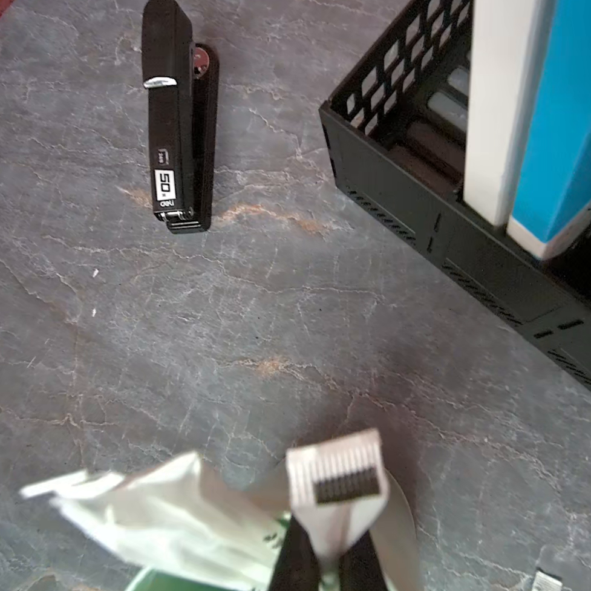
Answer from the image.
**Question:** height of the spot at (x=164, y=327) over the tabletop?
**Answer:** 0.0 centimetres

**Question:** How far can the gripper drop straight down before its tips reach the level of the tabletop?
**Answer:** 17.7 centimetres

